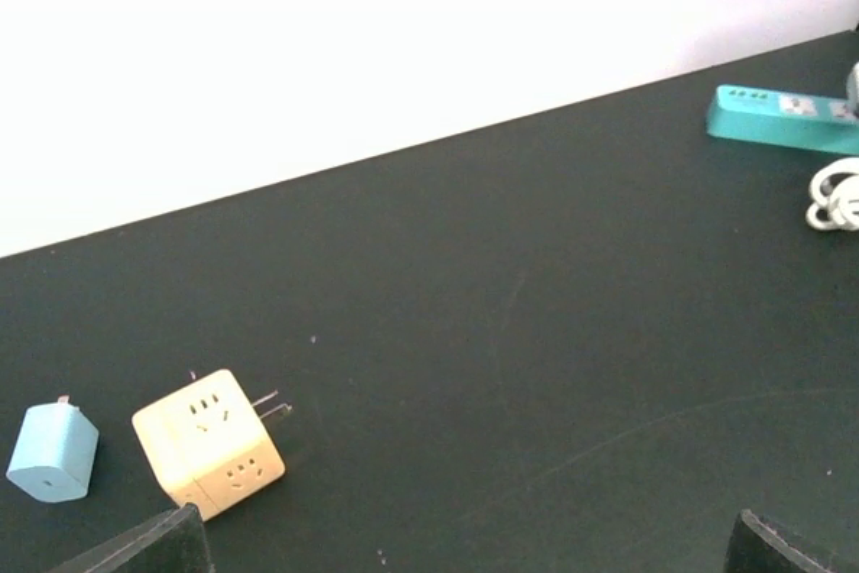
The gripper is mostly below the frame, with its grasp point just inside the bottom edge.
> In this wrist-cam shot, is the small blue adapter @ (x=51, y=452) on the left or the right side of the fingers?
left
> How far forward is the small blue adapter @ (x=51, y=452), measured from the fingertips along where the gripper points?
0.181 m
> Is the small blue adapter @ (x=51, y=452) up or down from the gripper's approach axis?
down
